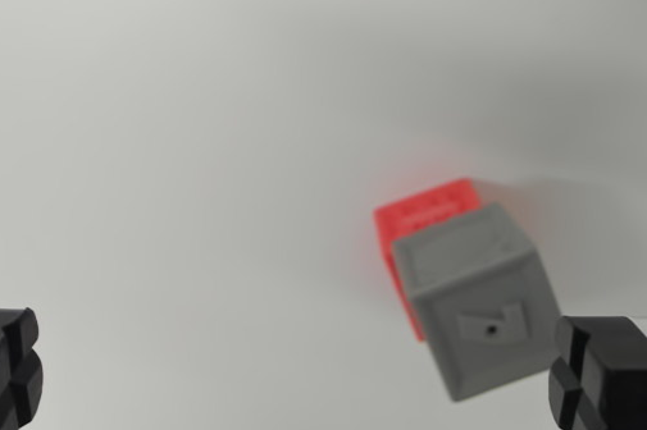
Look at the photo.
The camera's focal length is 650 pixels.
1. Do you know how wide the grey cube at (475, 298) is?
53 mm
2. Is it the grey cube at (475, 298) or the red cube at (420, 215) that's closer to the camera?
The grey cube
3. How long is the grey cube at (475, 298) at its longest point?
74 mm
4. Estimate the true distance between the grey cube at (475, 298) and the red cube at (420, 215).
81 mm
